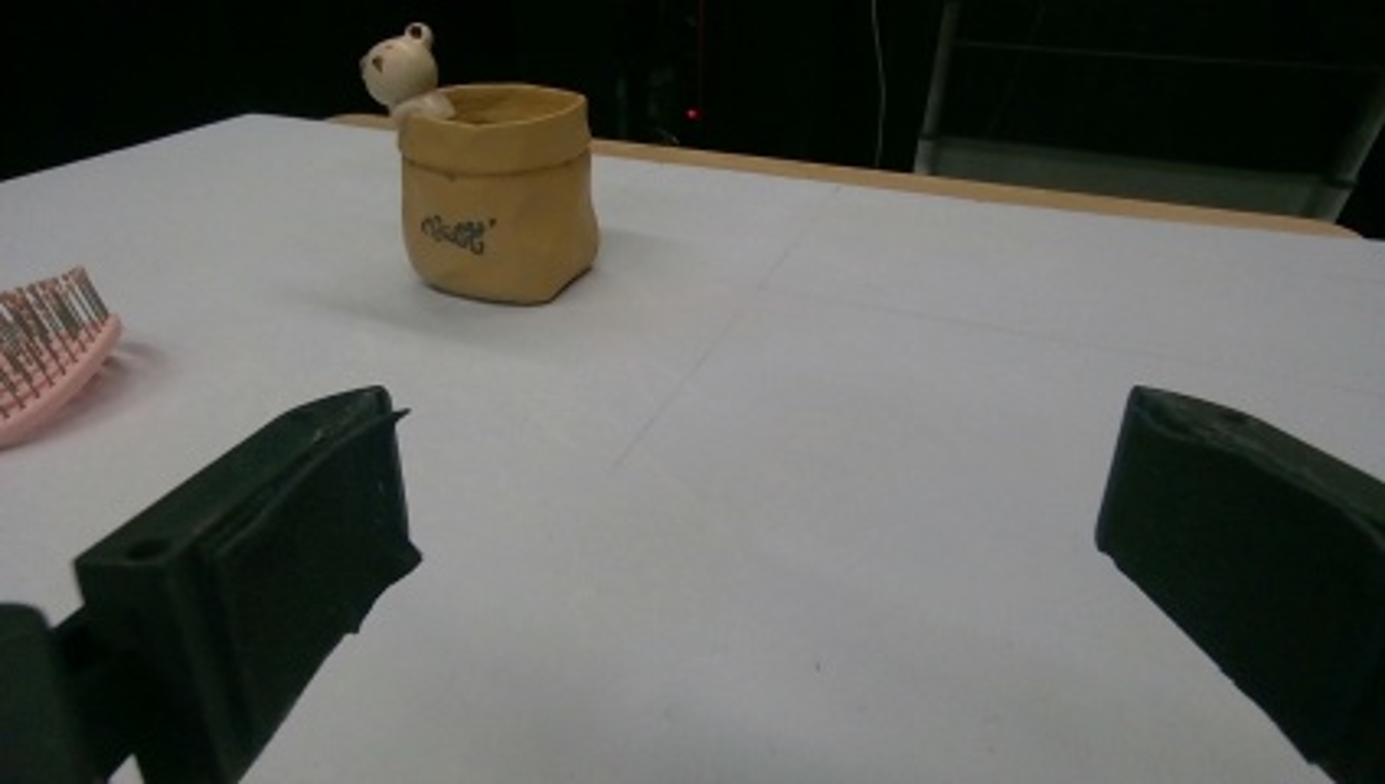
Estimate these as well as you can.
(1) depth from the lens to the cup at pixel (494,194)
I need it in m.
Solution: approx. 0.28 meters
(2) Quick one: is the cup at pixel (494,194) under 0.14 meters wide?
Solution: yep
